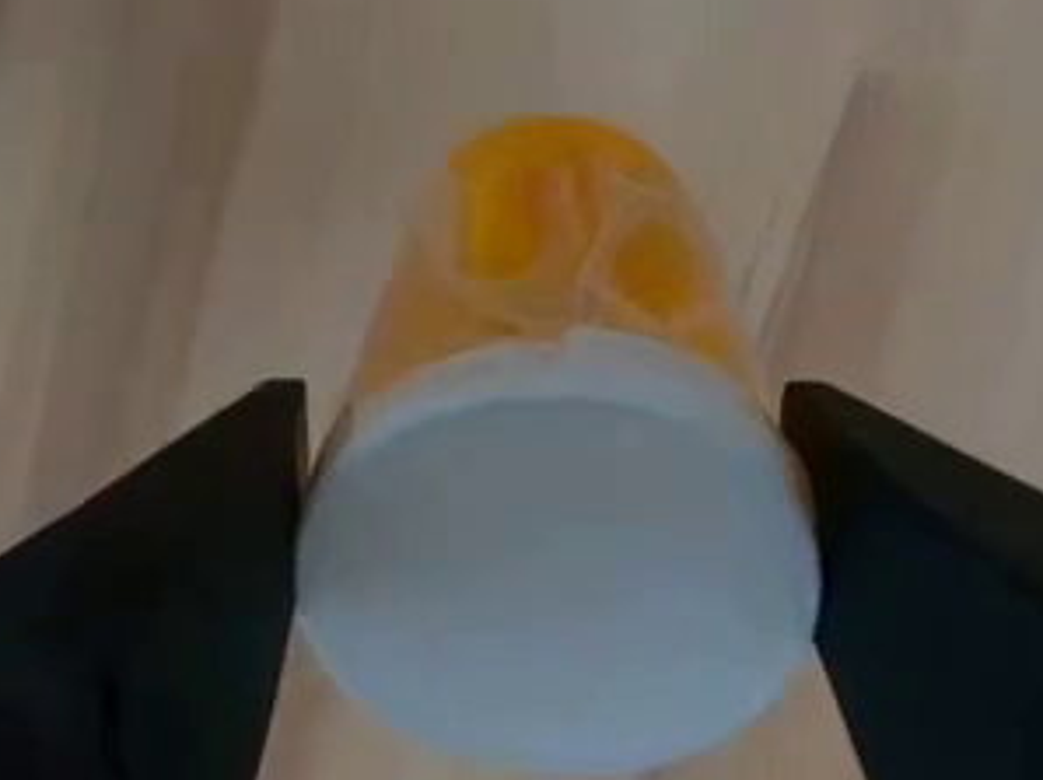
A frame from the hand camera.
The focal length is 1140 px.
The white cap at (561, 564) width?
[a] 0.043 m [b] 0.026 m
[a] 0.043 m
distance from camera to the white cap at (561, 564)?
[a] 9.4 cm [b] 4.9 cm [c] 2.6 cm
[a] 9.4 cm
